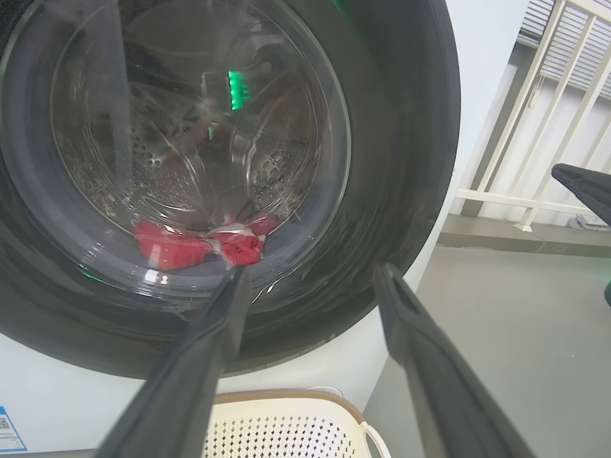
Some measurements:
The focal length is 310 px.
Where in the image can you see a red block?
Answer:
Not visible
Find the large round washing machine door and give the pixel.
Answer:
(406, 190)
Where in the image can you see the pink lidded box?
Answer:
Not in view
